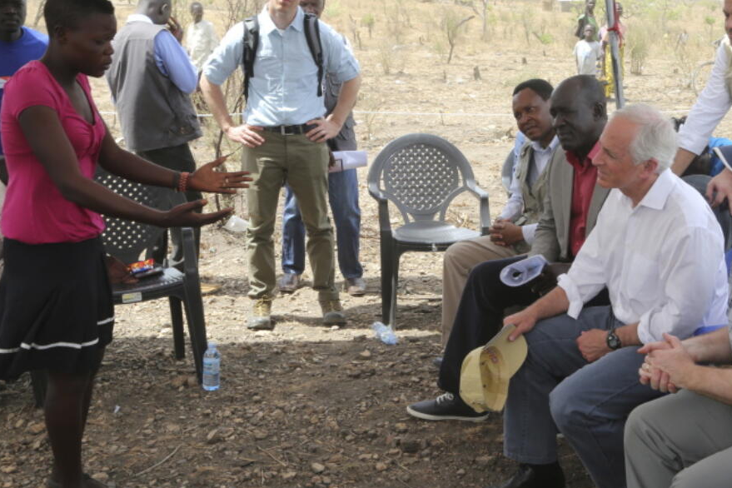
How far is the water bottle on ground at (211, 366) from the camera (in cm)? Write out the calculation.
Edge pixels: (212, 343), (210, 391)
True size ≈ 23.2 cm
Size in the image = √((212 − 210)² + (391 − 343)²) = 48 px
Focal length ≈ 950 px
Distance from the camera = focal length × true size / size in the image = 950 × 23.2 / 48 = 459.2 cm
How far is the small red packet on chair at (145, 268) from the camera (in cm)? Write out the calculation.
Edge pixels: (129, 273), (161, 266)
True size ≈ 15.5 cm
Size in the image = √((161 − 129)² + (273 − 266)²) = 33 px
Distance from the camera = focal length × true size / size in the image = 950 × 15.5 / 33 = 446.2 cm
